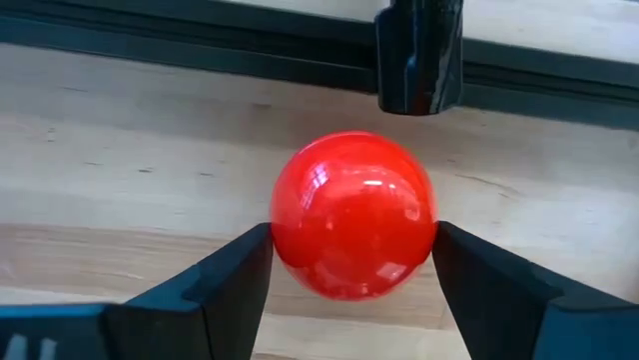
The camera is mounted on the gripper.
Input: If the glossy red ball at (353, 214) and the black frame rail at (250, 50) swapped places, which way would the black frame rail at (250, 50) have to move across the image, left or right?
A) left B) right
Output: B
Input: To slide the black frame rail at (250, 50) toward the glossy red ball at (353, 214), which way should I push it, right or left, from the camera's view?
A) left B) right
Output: B
